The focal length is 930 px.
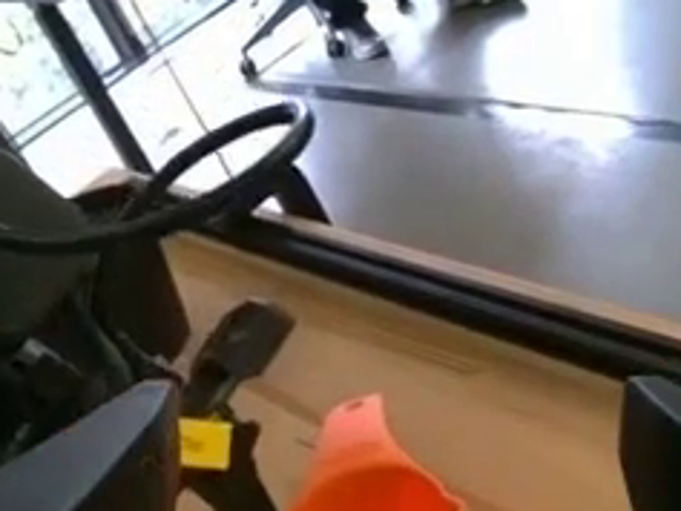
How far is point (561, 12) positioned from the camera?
122.67 inches

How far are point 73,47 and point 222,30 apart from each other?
120.9cm

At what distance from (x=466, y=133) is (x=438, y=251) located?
0.55 metres

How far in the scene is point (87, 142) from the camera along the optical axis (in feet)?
10.50

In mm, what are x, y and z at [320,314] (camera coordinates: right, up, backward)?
(-13, -38, -601)

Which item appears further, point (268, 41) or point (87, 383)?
point (268, 41)

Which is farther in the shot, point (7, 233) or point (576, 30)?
point (576, 30)

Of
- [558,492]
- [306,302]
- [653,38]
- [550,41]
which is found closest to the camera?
[558,492]

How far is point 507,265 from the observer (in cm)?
212.7

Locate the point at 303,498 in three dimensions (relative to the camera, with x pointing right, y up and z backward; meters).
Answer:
(-0.017, -0.106, -0.404)

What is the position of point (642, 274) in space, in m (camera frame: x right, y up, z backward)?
(0.621, -0.039, -1.928)

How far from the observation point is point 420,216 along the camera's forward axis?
8.049 feet

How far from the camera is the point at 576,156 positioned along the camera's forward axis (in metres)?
2.38

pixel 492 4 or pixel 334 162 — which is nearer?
pixel 334 162

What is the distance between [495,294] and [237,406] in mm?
168

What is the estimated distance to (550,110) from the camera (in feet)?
8.61

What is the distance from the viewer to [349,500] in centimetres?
40.4

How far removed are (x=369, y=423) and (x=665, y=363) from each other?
0.464 ft

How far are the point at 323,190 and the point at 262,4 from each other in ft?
4.60

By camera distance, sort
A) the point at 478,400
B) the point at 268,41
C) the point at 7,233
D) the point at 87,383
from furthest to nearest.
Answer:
1. the point at 268,41
2. the point at 478,400
3. the point at 87,383
4. the point at 7,233

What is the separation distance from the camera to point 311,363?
0.56 meters

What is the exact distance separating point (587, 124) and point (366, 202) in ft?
2.08

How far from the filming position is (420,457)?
1.528 feet
